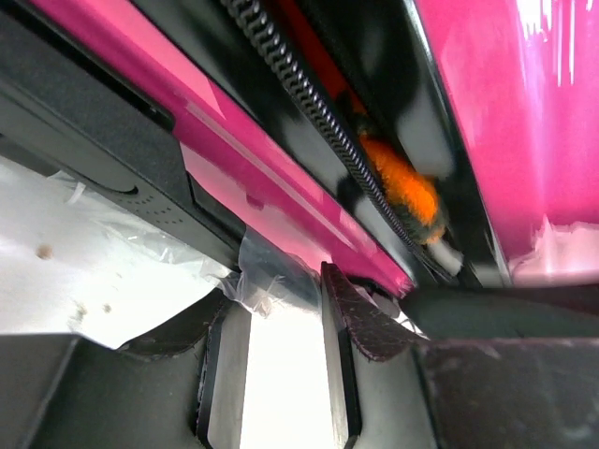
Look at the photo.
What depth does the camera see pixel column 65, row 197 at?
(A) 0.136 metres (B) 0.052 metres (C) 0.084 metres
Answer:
(A) 0.136 metres
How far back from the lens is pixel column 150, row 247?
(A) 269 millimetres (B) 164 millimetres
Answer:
(B) 164 millimetres
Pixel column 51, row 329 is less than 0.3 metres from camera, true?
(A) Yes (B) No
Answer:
(A) Yes
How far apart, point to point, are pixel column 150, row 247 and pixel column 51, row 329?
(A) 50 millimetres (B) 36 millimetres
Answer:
(A) 50 millimetres
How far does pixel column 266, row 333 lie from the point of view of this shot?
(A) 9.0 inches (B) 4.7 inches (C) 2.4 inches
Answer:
(A) 9.0 inches
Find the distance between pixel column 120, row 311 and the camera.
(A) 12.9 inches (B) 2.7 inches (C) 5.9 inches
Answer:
(C) 5.9 inches
